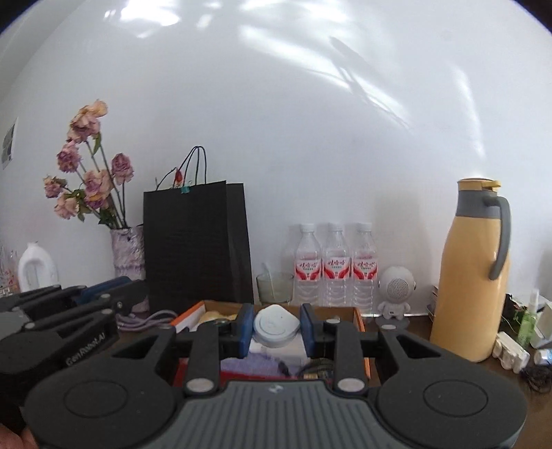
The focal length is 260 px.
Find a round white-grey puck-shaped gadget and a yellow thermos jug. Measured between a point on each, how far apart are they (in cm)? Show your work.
Round white-grey puck-shaped gadget: at (276, 326), depth ~ 12.7 cm
Yellow thermos jug: at (472, 276), depth ~ 32.3 cm
Gap in the image plane ~ 31.7 cm
Depth gap = 32.3 - 12.7 = 19.6 cm
Straight-line distance = sqrt(gap in the image plane**2 + depth gap**2) = sqrt(31.7**2 + 19.6**2) = 37.3 cm
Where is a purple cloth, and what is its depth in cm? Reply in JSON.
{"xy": [248, 366], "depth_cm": 37.8}
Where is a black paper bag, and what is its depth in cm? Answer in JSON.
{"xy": [196, 242], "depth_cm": 55.2}
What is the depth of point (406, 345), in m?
0.08
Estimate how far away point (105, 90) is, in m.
0.69
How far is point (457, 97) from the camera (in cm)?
44.3
